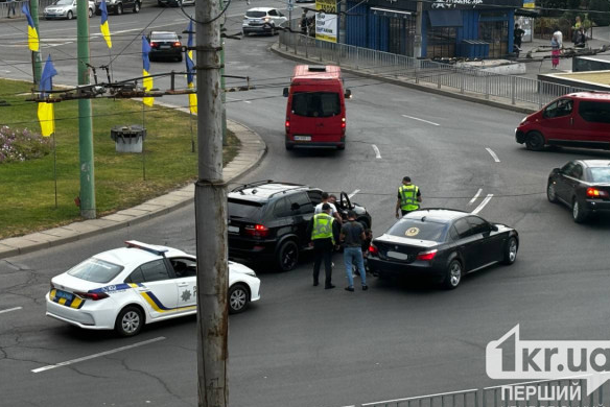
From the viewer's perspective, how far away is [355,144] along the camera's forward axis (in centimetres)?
3680

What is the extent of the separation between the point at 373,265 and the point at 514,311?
3.10 m

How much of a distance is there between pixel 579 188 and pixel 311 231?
7.93 metres

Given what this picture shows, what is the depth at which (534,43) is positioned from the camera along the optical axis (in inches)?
2717

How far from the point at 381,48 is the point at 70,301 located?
44314 millimetres

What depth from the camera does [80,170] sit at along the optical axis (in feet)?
87.9

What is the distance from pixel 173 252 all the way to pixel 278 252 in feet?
11.4

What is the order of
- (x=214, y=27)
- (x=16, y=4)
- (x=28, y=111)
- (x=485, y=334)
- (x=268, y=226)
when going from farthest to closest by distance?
(x=16, y=4), (x=28, y=111), (x=268, y=226), (x=485, y=334), (x=214, y=27)

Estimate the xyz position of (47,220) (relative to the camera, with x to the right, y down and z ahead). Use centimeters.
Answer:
(-638, 43, 2605)

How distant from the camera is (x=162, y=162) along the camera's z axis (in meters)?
33.2

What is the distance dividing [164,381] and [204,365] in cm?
662

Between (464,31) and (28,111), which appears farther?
(464,31)

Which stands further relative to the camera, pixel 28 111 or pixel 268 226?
pixel 28 111

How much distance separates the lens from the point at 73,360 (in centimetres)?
1633

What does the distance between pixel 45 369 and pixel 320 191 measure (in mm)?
9059

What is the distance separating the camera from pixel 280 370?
51.8 ft

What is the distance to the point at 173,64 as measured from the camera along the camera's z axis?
5402cm

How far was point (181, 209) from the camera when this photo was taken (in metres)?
28.0

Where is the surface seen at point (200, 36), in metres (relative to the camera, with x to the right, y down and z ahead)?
(-0.86, -1.37, 8.61)

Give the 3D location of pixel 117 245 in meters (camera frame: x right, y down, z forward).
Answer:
(-4.33, 0.98, 24.25)

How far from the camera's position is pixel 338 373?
618 inches

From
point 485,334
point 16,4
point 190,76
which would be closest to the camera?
point 485,334
